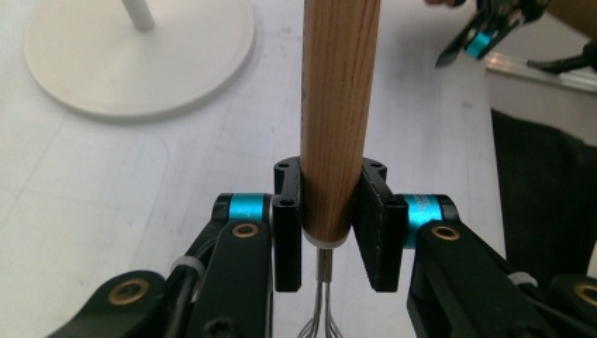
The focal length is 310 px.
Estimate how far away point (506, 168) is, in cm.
32.9
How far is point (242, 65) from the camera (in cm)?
28.3
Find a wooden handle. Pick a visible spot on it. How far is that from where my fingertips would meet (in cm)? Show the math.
Where the fingertips would meet: pixel (324, 189), depth ≈ 11.4 cm
Wooden handle: pixel (341, 20), depth ≈ 7.2 cm
Forward = object depth − fingertip depth = 7.2 − 11.4 = -4.2 cm
Right of the fingertips ≈ 0.0 cm
Down from the fingertips ≈ -4.2 cm
Total distance = √(forward² + right² + down²) = √((-4.2)² + 0.0² + (-4.2)²) = 5.9 cm
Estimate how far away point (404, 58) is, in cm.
31.5
